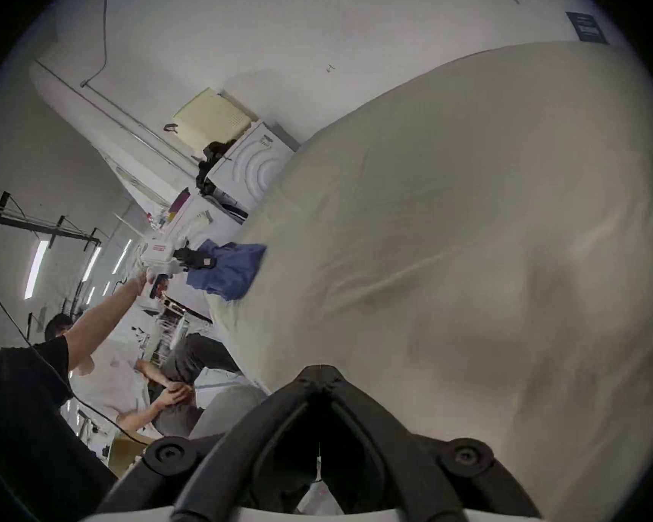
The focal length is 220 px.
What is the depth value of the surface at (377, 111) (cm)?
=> Maybe 62.9cm.
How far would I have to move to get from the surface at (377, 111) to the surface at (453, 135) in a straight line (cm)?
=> Somewhere around 48.9cm.
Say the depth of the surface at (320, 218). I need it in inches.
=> Approximately 16.5in.
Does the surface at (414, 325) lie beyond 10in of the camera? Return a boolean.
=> false
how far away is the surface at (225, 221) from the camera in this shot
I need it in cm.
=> I'd estimate 112.4cm.
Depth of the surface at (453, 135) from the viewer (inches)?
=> Its depth is about 10.5in.
